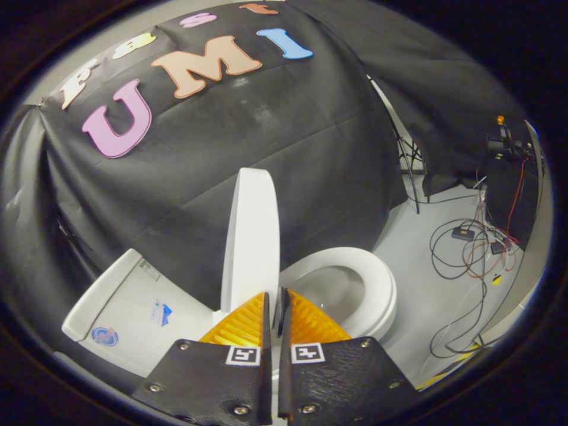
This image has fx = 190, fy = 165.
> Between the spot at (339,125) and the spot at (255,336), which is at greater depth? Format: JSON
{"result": "spot at (339,125)"}
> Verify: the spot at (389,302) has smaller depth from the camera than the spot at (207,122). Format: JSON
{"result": true}
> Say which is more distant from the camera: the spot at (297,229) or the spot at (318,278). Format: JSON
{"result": "spot at (297,229)"}
